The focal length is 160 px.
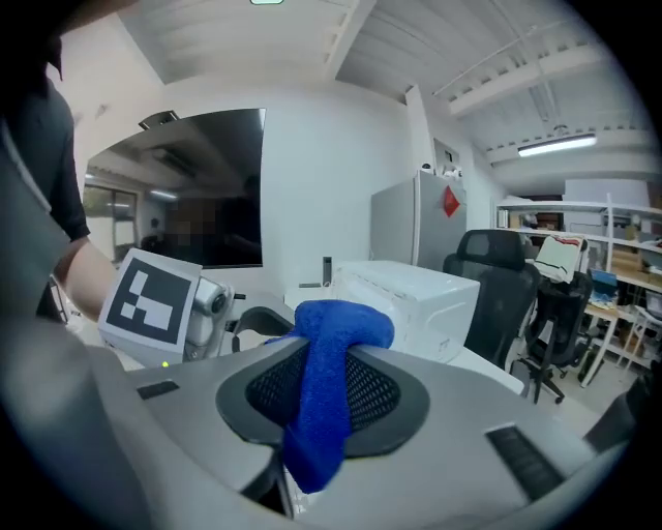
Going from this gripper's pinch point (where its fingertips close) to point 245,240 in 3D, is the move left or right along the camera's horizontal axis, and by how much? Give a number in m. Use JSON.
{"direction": "left", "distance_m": 0.317}

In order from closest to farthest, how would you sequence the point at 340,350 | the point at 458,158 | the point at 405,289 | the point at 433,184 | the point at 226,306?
1. the point at 340,350
2. the point at 226,306
3. the point at 405,289
4. the point at 433,184
5. the point at 458,158

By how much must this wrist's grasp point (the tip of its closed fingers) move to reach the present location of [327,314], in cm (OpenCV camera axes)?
(0.7, -1.6, 0.1)

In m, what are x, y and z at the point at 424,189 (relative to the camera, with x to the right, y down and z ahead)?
(0.538, -0.404, 0.740)

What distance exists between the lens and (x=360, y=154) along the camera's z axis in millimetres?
1164

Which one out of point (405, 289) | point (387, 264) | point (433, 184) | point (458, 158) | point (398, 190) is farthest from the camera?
point (458, 158)

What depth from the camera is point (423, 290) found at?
0.301 m

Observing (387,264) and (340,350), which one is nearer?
(340,350)

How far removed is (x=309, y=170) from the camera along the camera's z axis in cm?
108.7

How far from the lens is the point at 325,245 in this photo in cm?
121.0

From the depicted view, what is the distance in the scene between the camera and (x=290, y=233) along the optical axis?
1.124 m

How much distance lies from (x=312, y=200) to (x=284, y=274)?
1.973 ft

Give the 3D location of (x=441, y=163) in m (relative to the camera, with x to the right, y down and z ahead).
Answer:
(1.095, -0.963, 1.158)

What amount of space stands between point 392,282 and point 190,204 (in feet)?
2.523

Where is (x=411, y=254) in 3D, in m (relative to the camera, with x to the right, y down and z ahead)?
(0.483, -0.050, 0.839)

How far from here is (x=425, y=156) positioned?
46.65 inches

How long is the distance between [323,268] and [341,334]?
3.622 ft

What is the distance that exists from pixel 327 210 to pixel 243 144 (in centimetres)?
75.6

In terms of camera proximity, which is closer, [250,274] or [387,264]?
[387,264]

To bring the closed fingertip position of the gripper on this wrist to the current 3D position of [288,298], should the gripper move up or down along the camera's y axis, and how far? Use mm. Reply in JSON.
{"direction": "down", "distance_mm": 170}

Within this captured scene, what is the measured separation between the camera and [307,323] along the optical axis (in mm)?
109

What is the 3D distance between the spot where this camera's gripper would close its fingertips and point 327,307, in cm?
2.2

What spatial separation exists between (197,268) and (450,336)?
52.8 centimetres

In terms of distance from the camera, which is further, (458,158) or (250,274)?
(458,158)

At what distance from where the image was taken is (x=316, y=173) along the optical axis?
1.103 m

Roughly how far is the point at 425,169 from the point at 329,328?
3.894 feet

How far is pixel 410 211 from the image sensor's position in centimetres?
82.8
